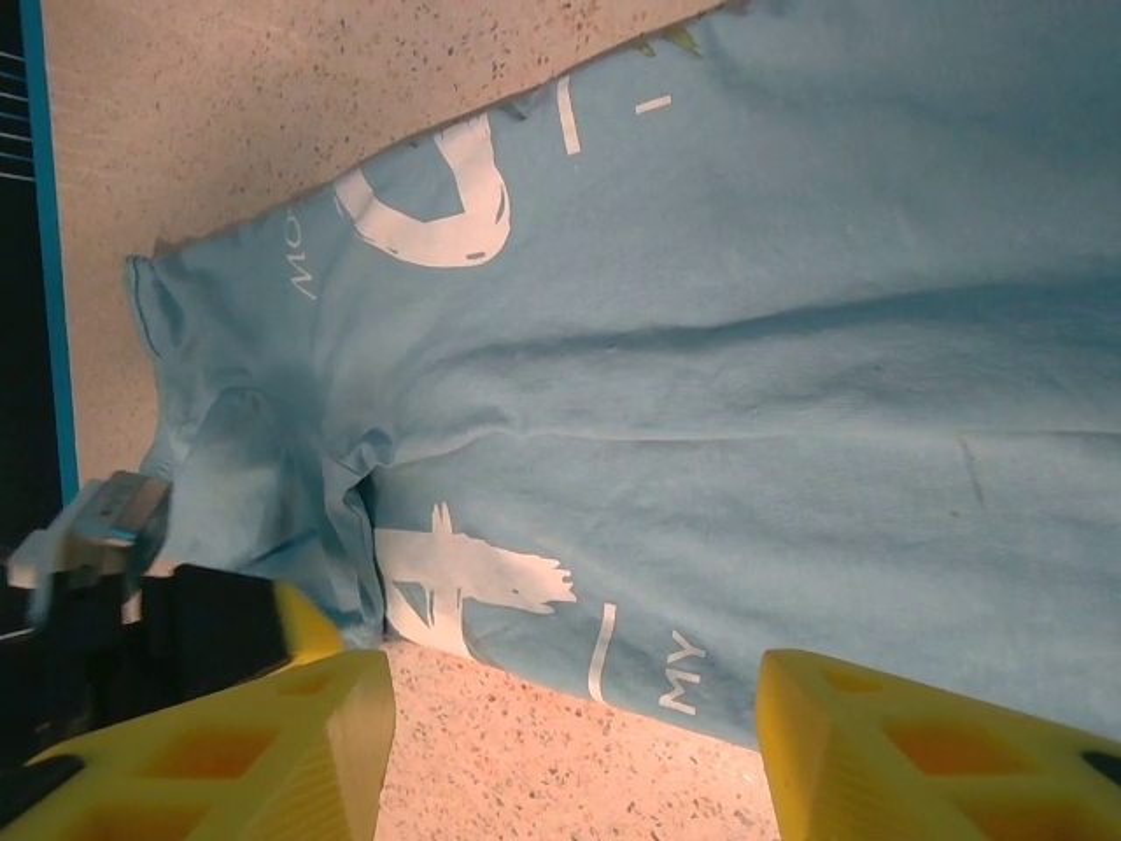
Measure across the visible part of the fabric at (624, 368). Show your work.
Actual span ≈ 21.4 cm
Endpoints: (624, 51), (624, 706)
Span in the image = 706 − 51 = 655 px
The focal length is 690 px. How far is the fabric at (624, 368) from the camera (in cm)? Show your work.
Distance = focal length × actual span ÷ span in the image = 690 × 21.4 ÷ 655 = 22.5 cm
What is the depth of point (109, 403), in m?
0.540
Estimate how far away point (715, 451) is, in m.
0.209
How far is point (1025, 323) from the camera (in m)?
0.157
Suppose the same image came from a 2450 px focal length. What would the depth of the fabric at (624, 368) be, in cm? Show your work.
Distance = focal length × actual span ÷ span in the image = 2450 × 21.4 ÷ 655 = 80.0 cm
